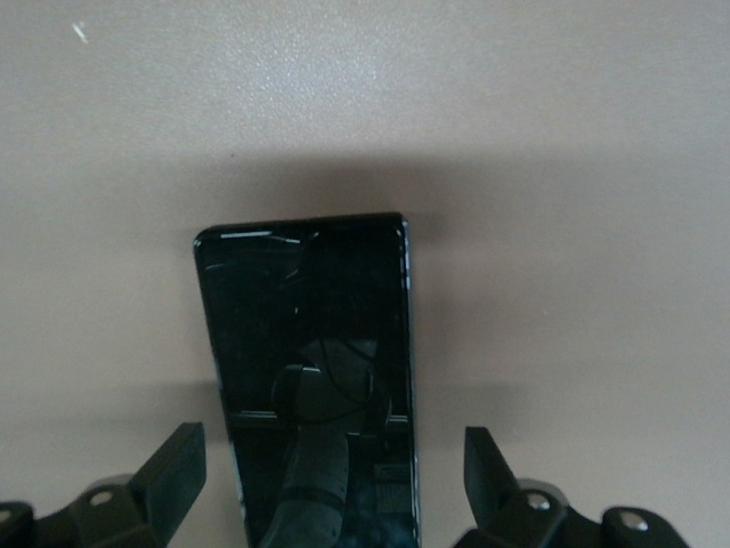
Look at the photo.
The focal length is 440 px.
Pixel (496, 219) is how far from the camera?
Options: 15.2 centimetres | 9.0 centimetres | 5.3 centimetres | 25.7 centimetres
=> 15.2 centimetres
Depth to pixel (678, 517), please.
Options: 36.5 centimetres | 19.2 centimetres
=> 19.2 centimetres
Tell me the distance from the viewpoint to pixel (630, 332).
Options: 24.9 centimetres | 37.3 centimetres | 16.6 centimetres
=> 16.6 centimetres
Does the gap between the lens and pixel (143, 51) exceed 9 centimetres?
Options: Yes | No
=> Yes
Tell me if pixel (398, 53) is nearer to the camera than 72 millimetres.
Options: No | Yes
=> No
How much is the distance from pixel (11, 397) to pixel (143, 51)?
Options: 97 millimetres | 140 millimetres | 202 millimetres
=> 140 millimetres
